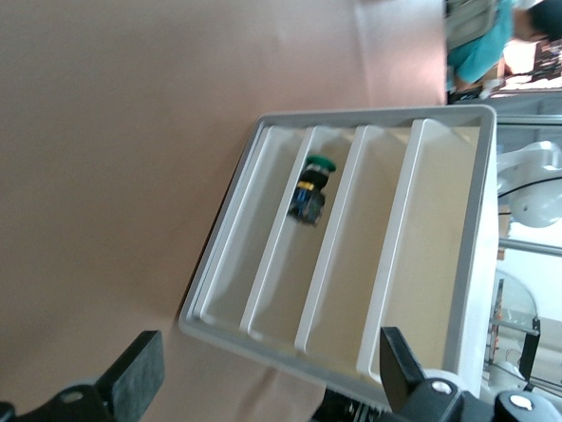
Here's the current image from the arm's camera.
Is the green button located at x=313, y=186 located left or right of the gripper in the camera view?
right
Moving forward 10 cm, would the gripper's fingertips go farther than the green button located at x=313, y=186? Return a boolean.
false
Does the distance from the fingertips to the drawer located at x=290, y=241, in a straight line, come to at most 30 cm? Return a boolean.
true
